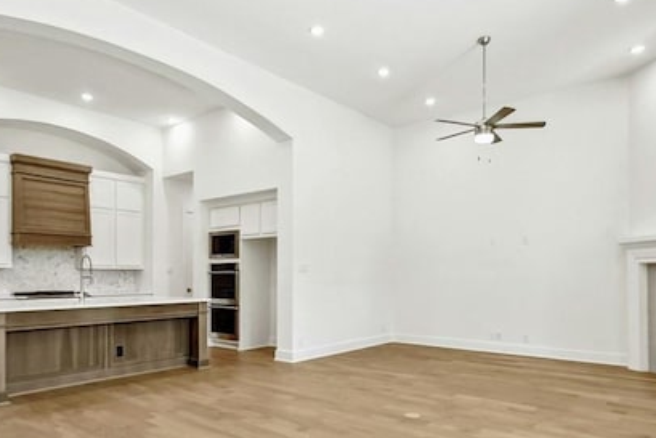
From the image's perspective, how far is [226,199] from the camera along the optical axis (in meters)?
7.70

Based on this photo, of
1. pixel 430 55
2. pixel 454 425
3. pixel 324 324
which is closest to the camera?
pixel 454 425

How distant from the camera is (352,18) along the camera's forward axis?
4.91m

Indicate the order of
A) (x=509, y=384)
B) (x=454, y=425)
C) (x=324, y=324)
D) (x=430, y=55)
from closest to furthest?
(x=454, y=425), (x=509, y=384), (x=430, y=55), (x=324, y=324)

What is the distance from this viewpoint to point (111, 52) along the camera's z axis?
4.82 m

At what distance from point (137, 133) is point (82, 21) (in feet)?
13.9

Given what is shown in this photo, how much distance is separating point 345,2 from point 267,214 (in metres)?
3.34

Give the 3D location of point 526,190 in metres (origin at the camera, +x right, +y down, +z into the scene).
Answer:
(2.83, -0.39, 6.69)

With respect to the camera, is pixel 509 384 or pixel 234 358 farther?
pixel 234 358

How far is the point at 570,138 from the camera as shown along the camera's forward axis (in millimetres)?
6403

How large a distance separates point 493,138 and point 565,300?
270 cm

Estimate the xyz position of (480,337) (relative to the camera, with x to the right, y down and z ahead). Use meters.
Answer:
(2.31, 1.81, 6.90)

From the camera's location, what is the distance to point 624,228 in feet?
19.1

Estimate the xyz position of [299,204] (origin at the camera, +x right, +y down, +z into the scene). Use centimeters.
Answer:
(-38, -17, 645)

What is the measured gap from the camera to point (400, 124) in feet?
26.9

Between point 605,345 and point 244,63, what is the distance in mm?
5752

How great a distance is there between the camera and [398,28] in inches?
199

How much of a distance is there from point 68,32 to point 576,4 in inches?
181

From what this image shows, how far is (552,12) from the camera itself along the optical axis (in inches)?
184

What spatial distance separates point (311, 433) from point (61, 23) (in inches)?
159

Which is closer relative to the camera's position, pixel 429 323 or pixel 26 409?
pixel 26 409

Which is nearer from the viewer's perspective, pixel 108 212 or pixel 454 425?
pixel 454 425

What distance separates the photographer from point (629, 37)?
511 centimetres
